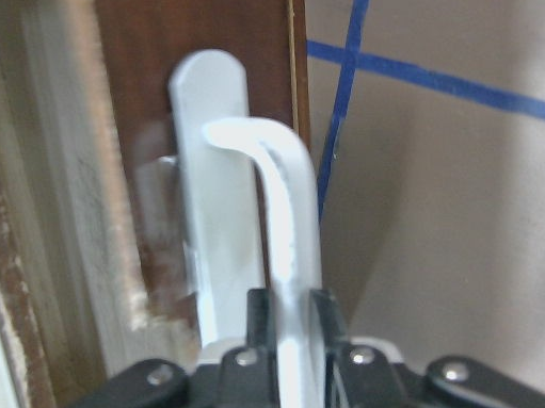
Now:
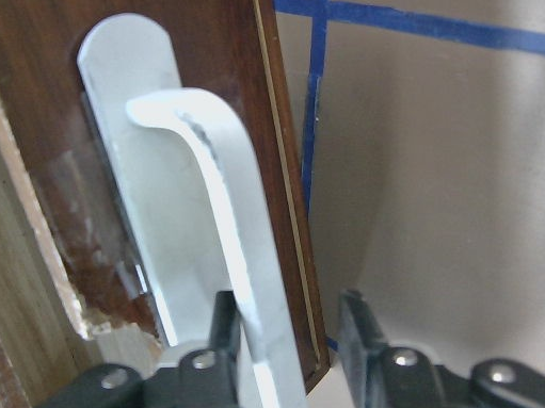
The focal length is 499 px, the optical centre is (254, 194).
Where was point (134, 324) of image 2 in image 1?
[185, 319]
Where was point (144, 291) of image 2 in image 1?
[196, 290]
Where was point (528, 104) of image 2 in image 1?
[531, 163]
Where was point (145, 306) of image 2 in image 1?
[194, 303]
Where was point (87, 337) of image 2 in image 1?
[138, 327]
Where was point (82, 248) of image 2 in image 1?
[154, 246]
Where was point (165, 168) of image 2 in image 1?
[227, 185]
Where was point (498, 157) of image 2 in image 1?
[500, 207]
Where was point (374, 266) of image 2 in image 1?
[373, 299]
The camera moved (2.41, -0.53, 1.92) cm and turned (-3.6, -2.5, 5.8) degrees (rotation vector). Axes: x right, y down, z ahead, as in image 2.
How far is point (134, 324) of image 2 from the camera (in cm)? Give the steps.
Same point in image 1: (185, 319)
Lens distortion: small
Without the rotation = (185, 319) rotated by (3.6, 2.5, -5.8) degrees = (219, 291)
Parallax in x = 219 - 134 = 85 px
Pixels from centre = 219 - 254 = -35 px
Depth = (focal length × move right - pixels from centre × move ahead) / parallax = (499 × 2.41 - (-35) × 1.92) / 85 = (1202.59 - (-67.2)) / 85 = 1269.79 / 85 = 14.9 cm
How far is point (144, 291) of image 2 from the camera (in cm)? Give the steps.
Same point in image 1: (196, 290)
Lens distortion: small
Without the rotation = (196, 290) rotated by (3.6, 2.5, -5.8) degrees = (227, 262)
Parallax in x = 227 - 144 = 83 px
Pixels from centre = 227 - 254 = -27 px
Depth = (focal length × move right - pixels from centre × move ahead) / parallax = (499 × 2.41 - (-27) × 1.92) / 83 = (1202.59 - (-51.84)) / 83 = 1254.43 / 83 = 15.1 cm
